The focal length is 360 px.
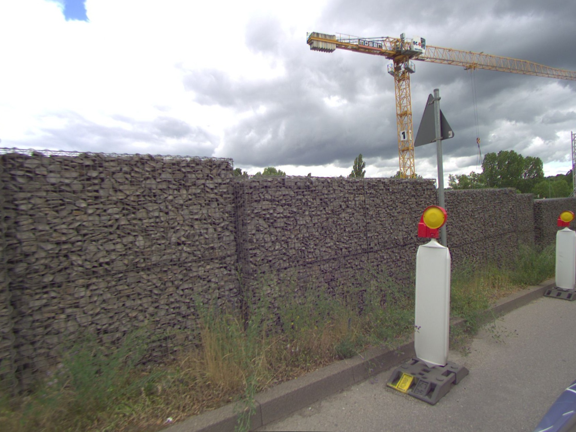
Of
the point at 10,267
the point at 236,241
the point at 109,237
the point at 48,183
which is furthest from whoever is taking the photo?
the point at 236,241

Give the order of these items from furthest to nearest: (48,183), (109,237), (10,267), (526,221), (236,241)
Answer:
1. (526,221)
2. (236,241)
3. (109,237)
4. (48,183)
5. (10,267)

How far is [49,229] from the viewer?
280 cm

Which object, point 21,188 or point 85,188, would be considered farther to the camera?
point 85,188

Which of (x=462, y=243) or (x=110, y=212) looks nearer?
(x=110, y=212)

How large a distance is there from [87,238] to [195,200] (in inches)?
40.5

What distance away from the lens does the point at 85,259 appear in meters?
2.98

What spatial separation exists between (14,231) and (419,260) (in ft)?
16.8

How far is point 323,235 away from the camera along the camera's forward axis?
4.53 metres

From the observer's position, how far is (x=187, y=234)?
11.7 feet

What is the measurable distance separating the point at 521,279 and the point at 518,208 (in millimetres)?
2312

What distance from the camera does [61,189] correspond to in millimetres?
2880

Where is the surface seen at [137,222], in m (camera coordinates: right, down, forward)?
(-1.36, 0.06, 3.26)

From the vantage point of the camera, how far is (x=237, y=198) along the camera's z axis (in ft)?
13.0

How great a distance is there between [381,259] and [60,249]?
13.0ft

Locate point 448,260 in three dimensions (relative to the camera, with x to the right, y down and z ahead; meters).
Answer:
(2.90, 0.77, 6.42)

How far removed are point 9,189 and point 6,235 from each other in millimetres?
354

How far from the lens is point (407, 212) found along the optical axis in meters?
5.70

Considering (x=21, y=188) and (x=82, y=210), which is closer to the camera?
(x=21, y=188)

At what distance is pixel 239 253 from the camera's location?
3.94m

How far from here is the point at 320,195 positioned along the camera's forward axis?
4500 millimetres

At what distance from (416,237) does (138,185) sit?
435 centimetres

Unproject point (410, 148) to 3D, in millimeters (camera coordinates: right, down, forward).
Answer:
(17458, -9194, 50632)
